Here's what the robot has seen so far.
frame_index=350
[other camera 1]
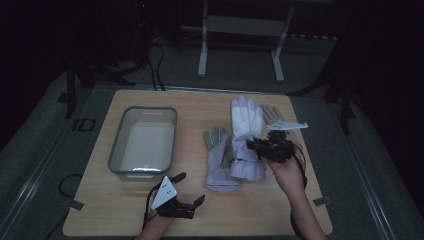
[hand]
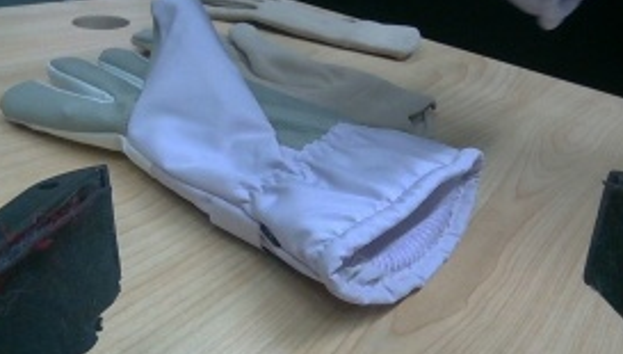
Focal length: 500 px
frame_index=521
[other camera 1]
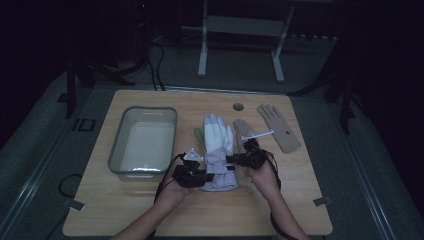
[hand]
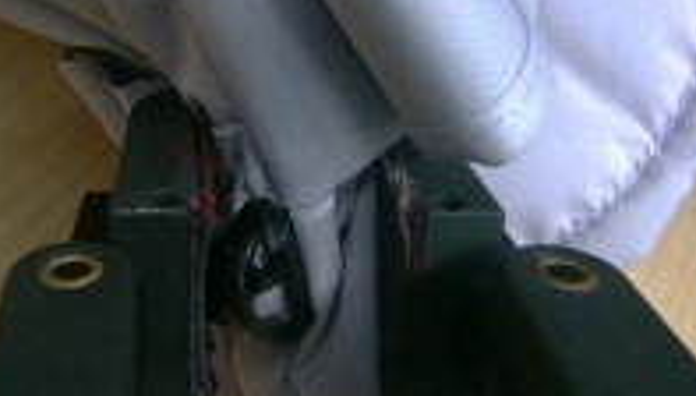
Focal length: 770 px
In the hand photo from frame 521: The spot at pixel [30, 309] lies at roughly 0.06 m from the camera.
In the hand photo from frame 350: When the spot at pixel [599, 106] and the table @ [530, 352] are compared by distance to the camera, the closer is the table @ [530, 352].
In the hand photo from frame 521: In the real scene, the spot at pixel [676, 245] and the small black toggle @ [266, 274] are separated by 0.16 m, point to point.
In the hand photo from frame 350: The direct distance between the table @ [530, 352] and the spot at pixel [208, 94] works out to 0.16 m.
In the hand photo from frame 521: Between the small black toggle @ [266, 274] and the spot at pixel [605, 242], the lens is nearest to the small black toggle @ [266, 274].
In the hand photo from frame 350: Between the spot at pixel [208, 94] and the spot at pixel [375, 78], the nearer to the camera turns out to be the spot at pixel [208, 94].
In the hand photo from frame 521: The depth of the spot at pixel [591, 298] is 0.08 m.
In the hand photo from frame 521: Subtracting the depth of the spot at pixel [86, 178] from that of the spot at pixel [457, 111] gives -0.07 m.
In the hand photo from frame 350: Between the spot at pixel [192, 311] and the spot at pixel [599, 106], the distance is 0.38 m.
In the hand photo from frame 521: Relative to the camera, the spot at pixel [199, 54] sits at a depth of 0.09 m.
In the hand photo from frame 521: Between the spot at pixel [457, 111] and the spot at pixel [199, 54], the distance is 0.03 m.
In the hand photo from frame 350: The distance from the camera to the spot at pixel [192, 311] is 0.17 m.
